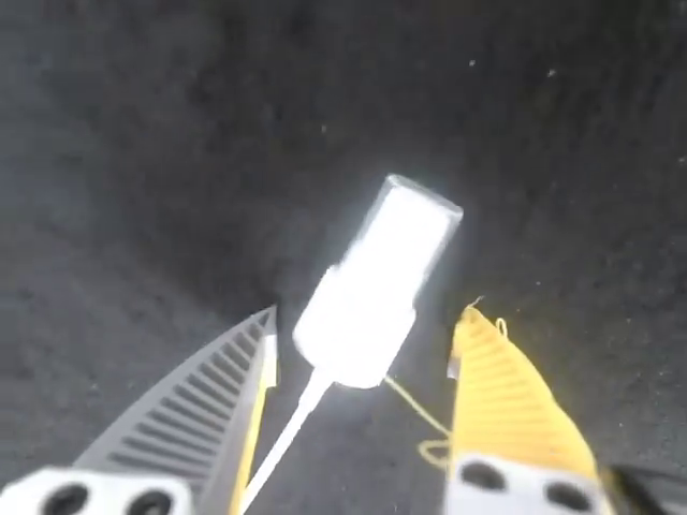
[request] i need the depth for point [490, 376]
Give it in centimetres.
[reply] Roughly 10.2 centimetres.
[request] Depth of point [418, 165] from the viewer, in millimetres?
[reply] Estimated at 103 millimetres.
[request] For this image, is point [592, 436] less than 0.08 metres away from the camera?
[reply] no
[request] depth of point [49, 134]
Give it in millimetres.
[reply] I'd estimate 89 millimetres.
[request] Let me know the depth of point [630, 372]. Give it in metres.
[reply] Approximately 0.144 metres.
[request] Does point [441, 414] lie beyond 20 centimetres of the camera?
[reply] no
